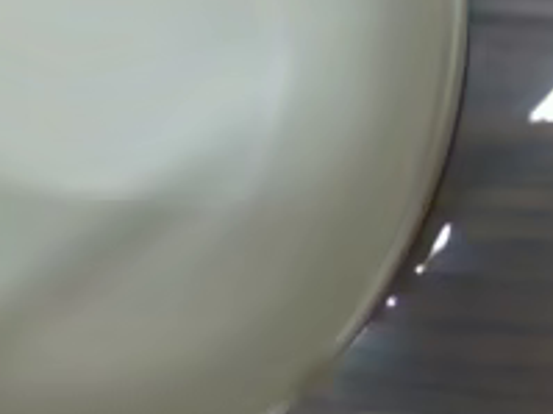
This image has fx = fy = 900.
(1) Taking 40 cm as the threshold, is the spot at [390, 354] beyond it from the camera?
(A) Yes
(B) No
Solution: B
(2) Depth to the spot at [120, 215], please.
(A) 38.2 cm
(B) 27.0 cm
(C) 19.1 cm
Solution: C
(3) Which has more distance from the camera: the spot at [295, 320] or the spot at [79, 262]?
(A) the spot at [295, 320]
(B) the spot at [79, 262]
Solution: B
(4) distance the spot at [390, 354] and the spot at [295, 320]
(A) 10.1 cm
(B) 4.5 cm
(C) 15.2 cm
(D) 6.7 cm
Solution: D
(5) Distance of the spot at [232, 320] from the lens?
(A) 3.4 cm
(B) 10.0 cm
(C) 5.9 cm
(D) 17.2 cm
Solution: D
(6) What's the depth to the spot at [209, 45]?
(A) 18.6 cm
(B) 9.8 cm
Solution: A
